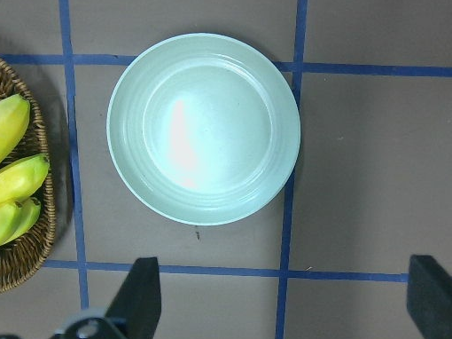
- Relative to my gripper, is the plate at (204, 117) on the left or the right? Tell me briefly.
- left
- Per the end effector's camera, does it need to go up or down to point at the plate? Tell me briefly.
- In the picture, up.
- Would moving the gripper 20 in in its pointing direction leave it still before the plate? Reply YES or NO.
- NO
